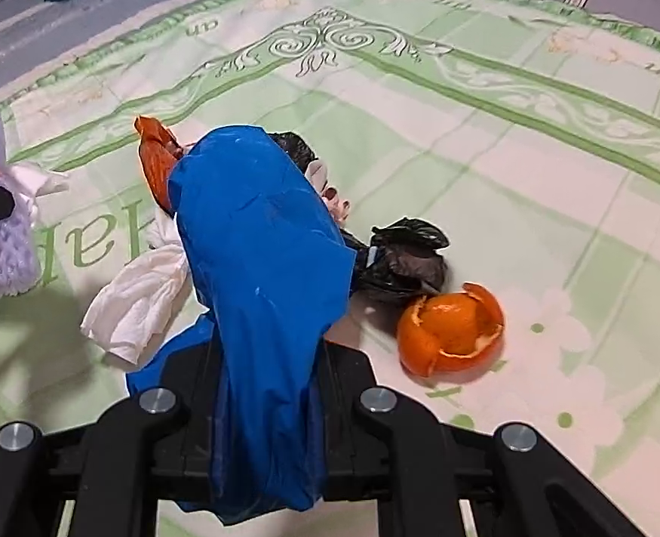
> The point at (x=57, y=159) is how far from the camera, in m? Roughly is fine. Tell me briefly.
The camera depth at the point at (x=57, y=159) is 0.45 m.
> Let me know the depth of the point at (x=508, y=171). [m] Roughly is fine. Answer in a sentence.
From the viewpoint of this photo, the point at (x=508, y=171) is 0.38 m away.
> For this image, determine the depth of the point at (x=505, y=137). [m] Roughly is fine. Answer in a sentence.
From the lens, the point at (x=505, y=137) is about 0.41 m away.
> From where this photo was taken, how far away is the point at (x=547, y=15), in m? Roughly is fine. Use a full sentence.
The camera's distance to the point at (x=547, y=15) comes out to 0.57 m.
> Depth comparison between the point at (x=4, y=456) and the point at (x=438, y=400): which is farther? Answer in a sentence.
For the point at (x=4, y=456) versus the point at (x=438, y=400), the deeper object is the point at (x=438, y=400).
